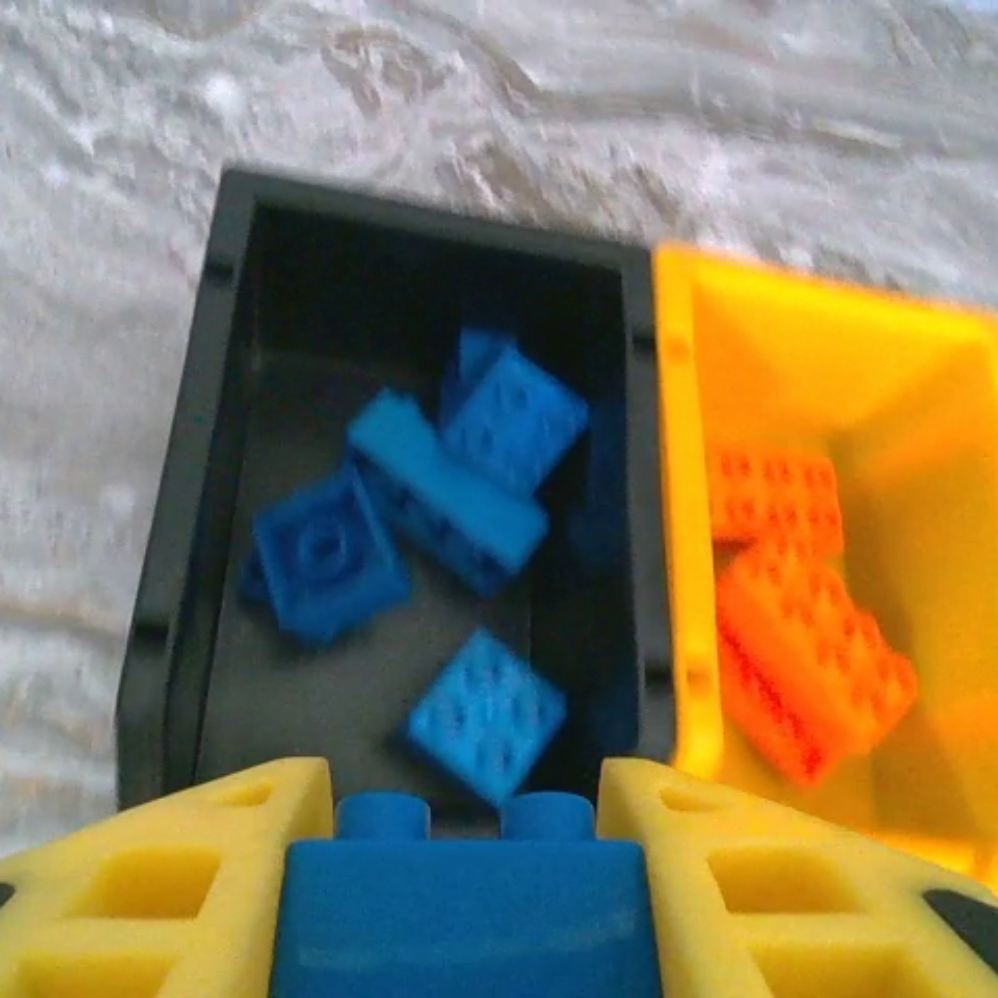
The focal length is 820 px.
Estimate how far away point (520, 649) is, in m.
0.261
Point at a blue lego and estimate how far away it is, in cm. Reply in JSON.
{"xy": [477, 529], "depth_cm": 23.8}
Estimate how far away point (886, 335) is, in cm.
25.2
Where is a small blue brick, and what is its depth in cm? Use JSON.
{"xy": [518, 421], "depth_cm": 23.7}
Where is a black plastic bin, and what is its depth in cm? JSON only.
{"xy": [339, 296], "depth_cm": 24.7}
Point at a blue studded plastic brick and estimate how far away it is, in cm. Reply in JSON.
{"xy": [487, 718], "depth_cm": 21.4}
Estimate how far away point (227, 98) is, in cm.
31.6
